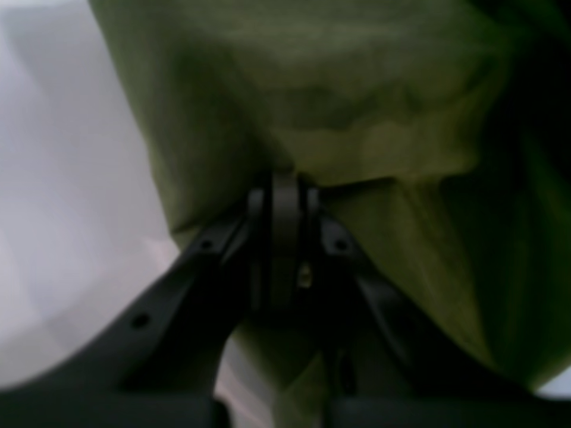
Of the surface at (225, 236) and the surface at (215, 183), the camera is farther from the surface at (215, 183).
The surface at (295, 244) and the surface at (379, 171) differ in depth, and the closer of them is the surface at (295, 244).
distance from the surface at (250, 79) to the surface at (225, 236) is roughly 0.057 m
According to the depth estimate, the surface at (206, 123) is 0.109 m from the camera.
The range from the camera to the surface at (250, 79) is 0.111 m.
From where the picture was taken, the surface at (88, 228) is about 0.106 m away.
